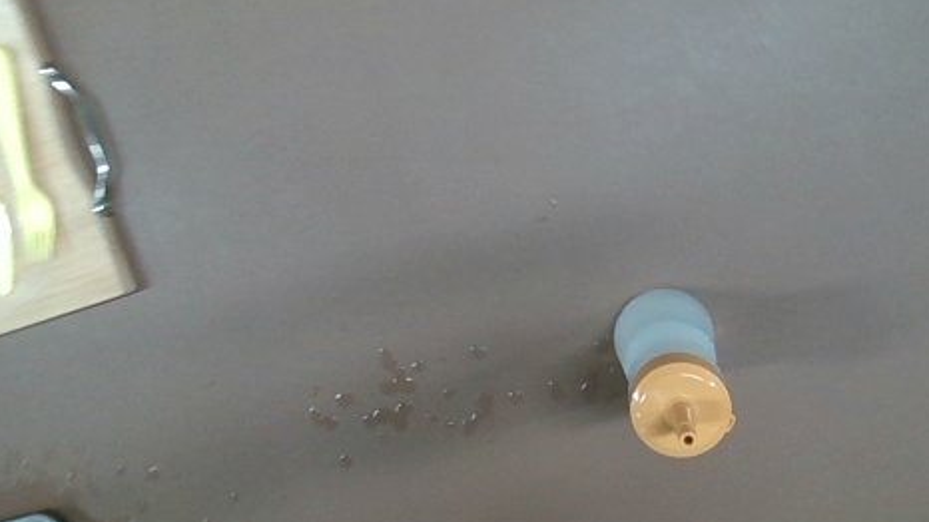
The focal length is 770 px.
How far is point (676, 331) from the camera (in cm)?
47.4
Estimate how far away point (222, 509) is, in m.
0.626
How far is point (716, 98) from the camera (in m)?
0.529
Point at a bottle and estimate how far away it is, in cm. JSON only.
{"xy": [666, 339], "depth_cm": 46.2}
